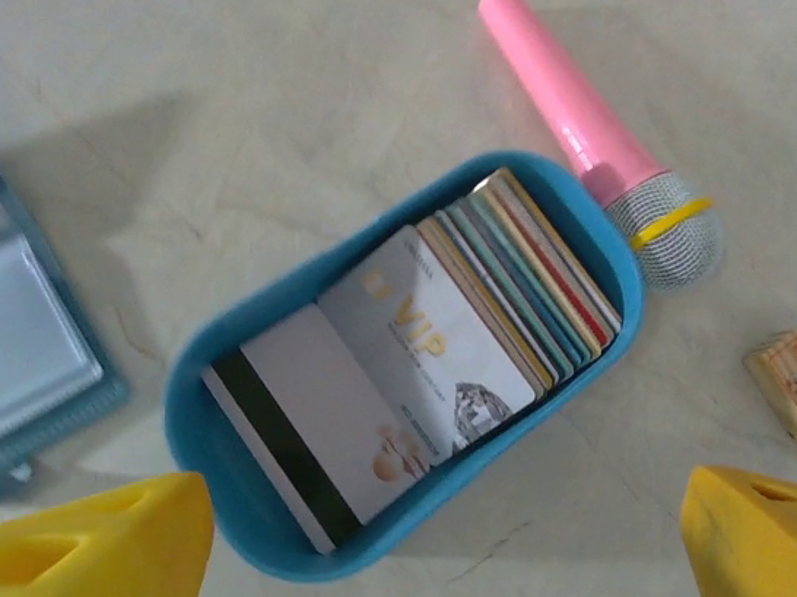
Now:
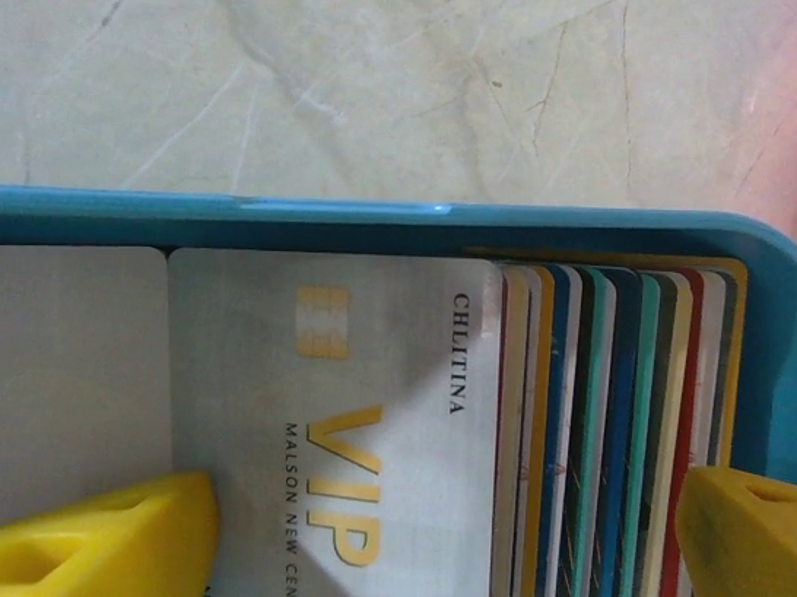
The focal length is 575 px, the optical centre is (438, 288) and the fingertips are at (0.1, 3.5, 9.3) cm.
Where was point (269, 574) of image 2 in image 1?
[419, 381]
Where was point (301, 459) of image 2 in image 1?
[399, 332]
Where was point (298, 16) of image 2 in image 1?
[304, 206]
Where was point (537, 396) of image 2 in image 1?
[456, 255]
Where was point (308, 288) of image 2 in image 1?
[363, 277]
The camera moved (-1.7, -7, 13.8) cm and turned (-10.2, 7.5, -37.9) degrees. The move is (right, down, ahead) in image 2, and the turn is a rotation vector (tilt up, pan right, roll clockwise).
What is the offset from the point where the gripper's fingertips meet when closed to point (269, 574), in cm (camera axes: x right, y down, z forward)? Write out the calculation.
Match in image 1: (419, 381)
Lens distortion: small
Corrected for the turn = (419, 381) rotated by (10.2, -7.5, 37.9) degrees = (328, 230)
Shift in y = 230 - 574 = -344 px
Pixels from centre = 230 - 288 = -58 px
Depth = (focal length * move down - pixels from centre * move ahead) / shift = (575 * (-7) - (-58) * 13.8) / (-344) = (-4025 - (-800.4)) / (-344) = -3224.6 / (-344) = 9.4 cm
Right of the camera = (x - centre x) * depth / focal length = (269 - 438) * 9.4 / 575 = -2.8 cm
Down from the camera = (y - centre y) * depth / focal length = (574 - 288) * 9.4 / 575 = 4.7 cm
Offset = (right, down, depth) - fingertips = (-2.8, 4.7, 9.4) - (0.1, 3.5, 9.3) = (-2.9, 1.2, 0.1) cm
Would the fingertips close on that exact spot? maybe
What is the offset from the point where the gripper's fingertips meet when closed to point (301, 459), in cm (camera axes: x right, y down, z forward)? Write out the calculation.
Match in image 1: (399, 332)
Lens distortion: small
Corrected for the turn = (399, 332) rotated by (10.2, -7.5, 37.9) degrees = (341, 178)
Shift in y = 178 - 459 = -281 px
Pixels from centre = 178 - 288 = -110 px
Depth = (focal length * move down - pixels from centre * move ahead) / shift = (575 * (-7) - (-110) * 13.8) / (-281) = (-4025 - (-1518)) / (-281) = -2507 / (-281) = 8.9 cm
Right of the camera = (x - centre x) * depth / focal length = (301 - 438) * 8.9 / 575 = -2.1 cm
Down from the camera = (y - centre y) * depth / focal length = (459 - 288) * 8.9 / 575 = 2.6 cm
Offset = (right, down, depth) - fingertips = (-2.1, 2.6, 8.9) - (0.1, 3.5, 9.3) = (-2.2, -0.9, -0.4) cm
Would the fingertips close on that exact spot? maybe
